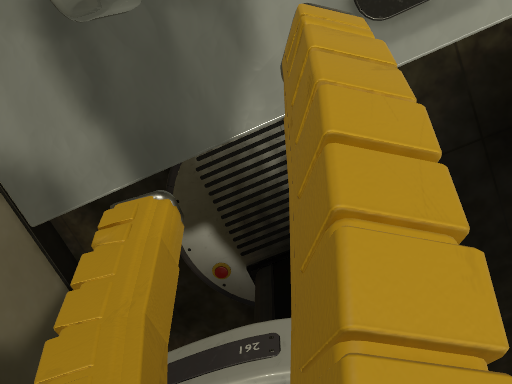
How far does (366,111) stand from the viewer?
2.62 inches

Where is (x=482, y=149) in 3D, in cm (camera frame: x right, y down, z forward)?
(62.9, -11.8, 130.5)

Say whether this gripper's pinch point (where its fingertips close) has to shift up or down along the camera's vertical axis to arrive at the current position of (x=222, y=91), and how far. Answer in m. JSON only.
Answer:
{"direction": "up", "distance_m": 0.081}

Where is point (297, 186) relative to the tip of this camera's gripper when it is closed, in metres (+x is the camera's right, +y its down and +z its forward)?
(0.000, 0.001, -0.070)

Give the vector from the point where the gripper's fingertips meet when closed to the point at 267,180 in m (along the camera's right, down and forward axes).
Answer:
(0.020, -0.025, 0.944)

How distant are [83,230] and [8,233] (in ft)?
0.735

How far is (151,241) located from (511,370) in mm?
1812

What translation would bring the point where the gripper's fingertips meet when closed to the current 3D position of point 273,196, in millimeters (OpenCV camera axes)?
(35, 12, 958)

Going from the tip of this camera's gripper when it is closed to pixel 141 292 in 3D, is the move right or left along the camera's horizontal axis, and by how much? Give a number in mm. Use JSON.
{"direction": "left", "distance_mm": 34}

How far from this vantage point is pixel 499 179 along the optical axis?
133.7cm

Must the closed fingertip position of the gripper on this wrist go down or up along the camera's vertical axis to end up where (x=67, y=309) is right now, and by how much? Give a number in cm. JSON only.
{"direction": "down", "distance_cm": 3.0}

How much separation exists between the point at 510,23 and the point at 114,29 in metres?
1.147

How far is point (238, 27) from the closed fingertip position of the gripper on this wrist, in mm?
258

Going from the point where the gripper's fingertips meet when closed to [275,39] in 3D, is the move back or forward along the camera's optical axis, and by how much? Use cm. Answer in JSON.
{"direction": "forward", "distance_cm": 22.7}

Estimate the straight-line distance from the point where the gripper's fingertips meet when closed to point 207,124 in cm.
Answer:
26.3

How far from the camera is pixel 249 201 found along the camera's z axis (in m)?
1.107

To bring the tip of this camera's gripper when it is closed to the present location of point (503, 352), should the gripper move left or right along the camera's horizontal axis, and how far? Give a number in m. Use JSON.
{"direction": "right", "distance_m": 0.018}

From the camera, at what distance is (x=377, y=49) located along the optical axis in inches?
3.48

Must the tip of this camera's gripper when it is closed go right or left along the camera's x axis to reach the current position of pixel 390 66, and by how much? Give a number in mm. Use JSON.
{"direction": "right", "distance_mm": 18}

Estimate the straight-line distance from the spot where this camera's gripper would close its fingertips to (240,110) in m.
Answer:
0.258
